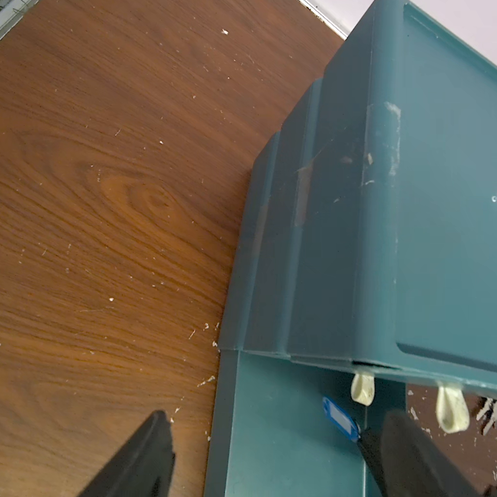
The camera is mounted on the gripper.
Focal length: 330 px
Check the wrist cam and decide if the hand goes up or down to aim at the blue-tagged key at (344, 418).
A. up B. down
B
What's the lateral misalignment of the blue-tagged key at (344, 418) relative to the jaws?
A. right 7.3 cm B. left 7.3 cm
A
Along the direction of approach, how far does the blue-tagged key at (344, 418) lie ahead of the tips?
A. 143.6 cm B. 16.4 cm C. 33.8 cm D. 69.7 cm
B
